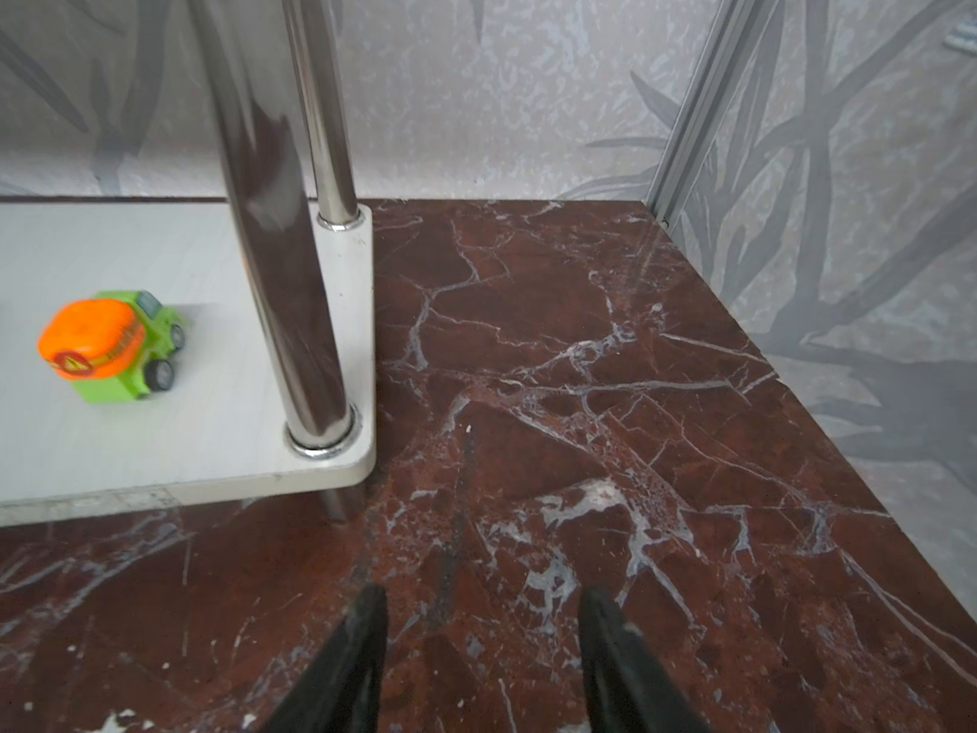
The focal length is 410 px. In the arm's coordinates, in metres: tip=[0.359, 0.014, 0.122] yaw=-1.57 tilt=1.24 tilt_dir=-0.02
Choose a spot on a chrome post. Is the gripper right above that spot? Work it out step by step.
Chrome post: pixel (254, 100)
Where the gripper would land: (455, 695)
Offset right in the image ≈ -0.050 m
Offset up in the image ≈ 0.066 m
Image right, in the arm's axes = (cos(yaw), sin(yaw)) = (cos(-1.57), sin(-1.57)) = (0.001, -1.000)
Image up, in the arm's axes = (-sin(yaw), cos(yaw)) = (1.000, 0.001)
Move = offset right × image right + offset up × image up = -0.050 × (0.001, -1.000) + 0.066 × (1.000, 0.001) = (0.066, 0.050) m
Goal = tip + move = (0.359, 0.014) + (0.066, 0.050) = (0.425, 0.064) m
Distance to move = √(0.066² + 0.050²) = 0.083 m
Lined up (within 0.02 m)? 0.083 ≥ 0.02, so no
